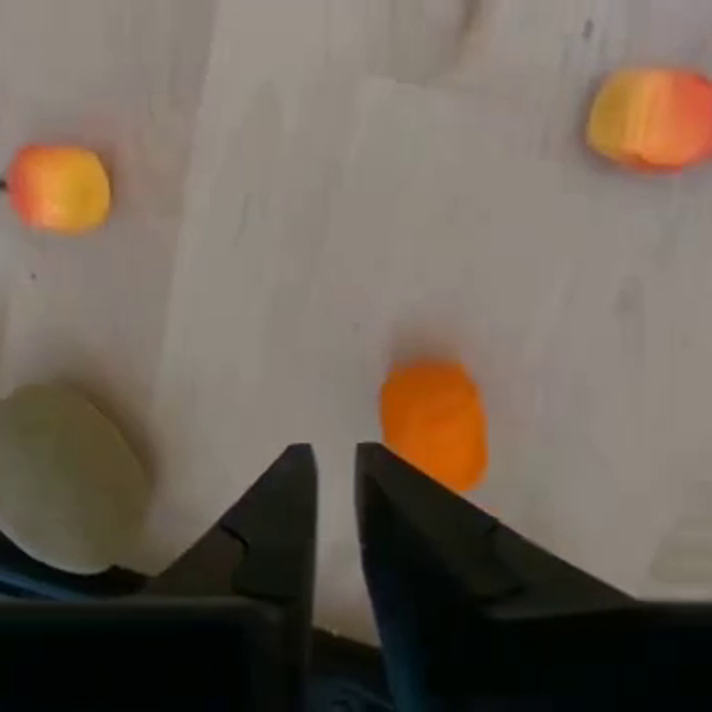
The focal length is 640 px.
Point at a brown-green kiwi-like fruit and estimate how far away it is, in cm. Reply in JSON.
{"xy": [54, 471], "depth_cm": 21.4}
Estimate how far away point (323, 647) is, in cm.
25.3
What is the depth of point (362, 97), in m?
0.19
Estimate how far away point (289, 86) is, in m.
0.19
